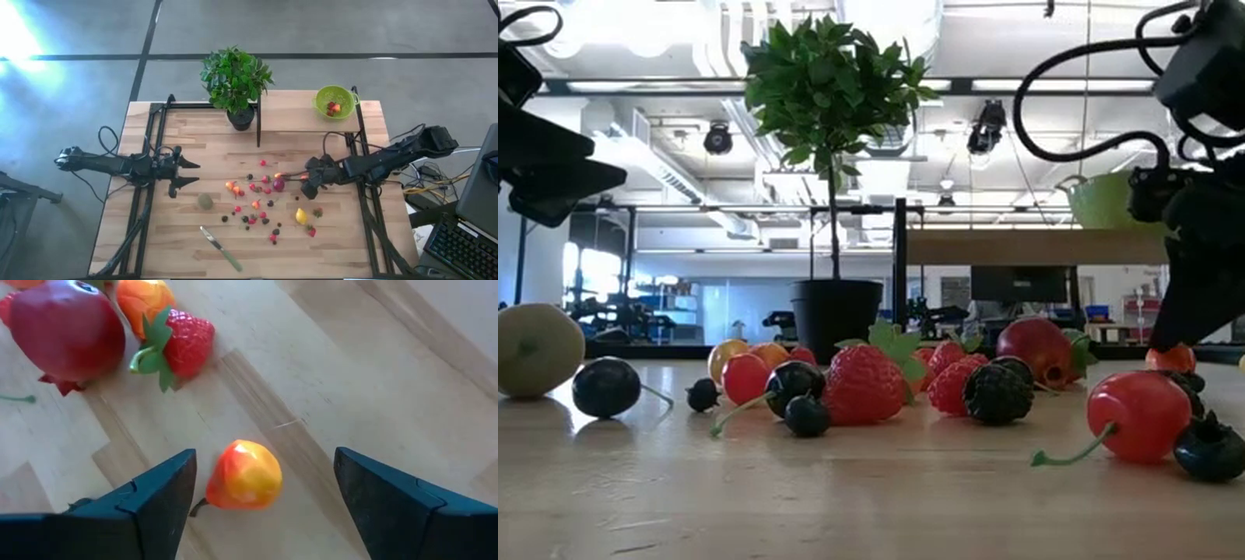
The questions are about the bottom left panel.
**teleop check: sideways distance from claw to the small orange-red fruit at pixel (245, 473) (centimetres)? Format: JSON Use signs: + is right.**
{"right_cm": -1.1}

